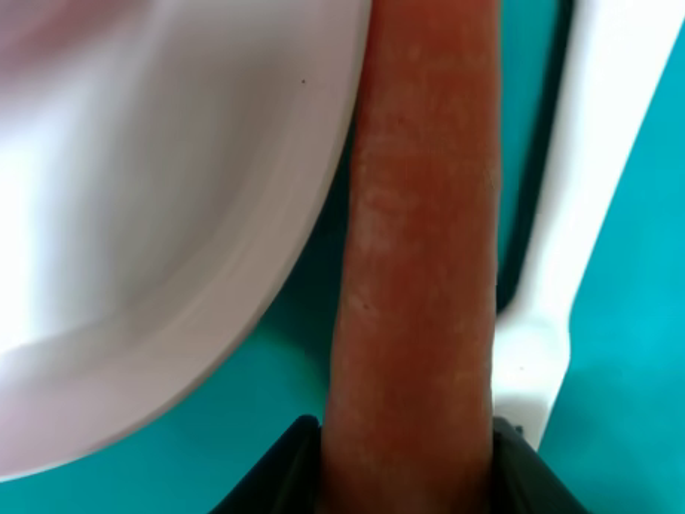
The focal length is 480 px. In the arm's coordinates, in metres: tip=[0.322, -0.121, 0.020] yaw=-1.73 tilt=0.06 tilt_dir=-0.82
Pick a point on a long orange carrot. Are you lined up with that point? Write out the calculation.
Long orange carrot: pixel (422, 253)
Going straight down, the gripper lands at: (394, 377)
Error right in the image ≈ 0.003 m
Error up in the image ≈ 0.043 m
Image right, in the arm's axes = (cos(yaw), sin(yaw)) = (cos(-1.73), sin(-1.73)) = (-0.159, -0.987)
Image up, in the arm's axes = (-sin(yaw), cos(yaw)) = (0.987, -0.159)
Move = error right × image right + error up × image up = 0.003 × (-0.159, -0.987) + 0.043 × (0.987, -0.159) = (0.042, -0.010) m
New position = tip + move = (0.322, -0.121) + (0.042, -0.010) = (0.364, -0.131) m
Length of the move = √(0.042² + (-0.010)²) = 0.043 m
Lined up (within 0.02 m)? 0.043 ≥ 0.02, so no
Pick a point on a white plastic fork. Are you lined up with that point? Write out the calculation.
White plastic fork: pixel (586, 179)
Going straight down, the gripper lands at: (394, 377)
Error right in the image ≈ 0.036 m
Error up in the image ≈ 0.049 m
Image right, in the arm's axes = (cos(yaw), sin(yaw)) = (cos(-1.73), sin(-1.73)) = (-0.159, -0.987)
Image up, in the arm's axes = (-sin(yaw), cos(yaw)) = (0.987, -0.159)
Move = error right × image right + error up × image up = 0.036 × (-0.159, -0.987) + 0.049 × (0.987, -0.159) = (0.043, -0.043) m
New position = tip + move = (0.322, -0.121) + (0.043, -0.043) = (0.365, -0.164) m
Length of the move = √(0.043² + (-0.043)²) = 0.061 m
Lined up (within 0.02 m)? 0.061 ≥ 0.02, so no
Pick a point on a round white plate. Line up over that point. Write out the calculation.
Round white plate: pixel (104, 223)
Going straight down, the gripper lands at: (394, 377)
Error right in the image ≈ -0.057 m
Error up in the image ≈ 0.039 m
Image right, in the arm's axes = (cos(yaw), sin(yaw)) = (cos(-1.73), sin(-1.73)) = (-0.159, -0.987)
Image up, in the arm's axes = (-sin(yaw), cos(yaw)) = (0.987, -0.159)
Move = error right × image right + error up × image up = -0.057 × (-0.159, -0.987) + 0.039 × (0.987, -0.159) = (0.048, 0.050) m
New position = tip + move = (0.322, -0.121) + (0.048, 0.050) = (0.370, -0.071) m
Length of the move = √(0.048² + 0.050²) = 0.069 m
Lined up before the move (within 0.02 m)? 0.069 ≥ 0.02, so no
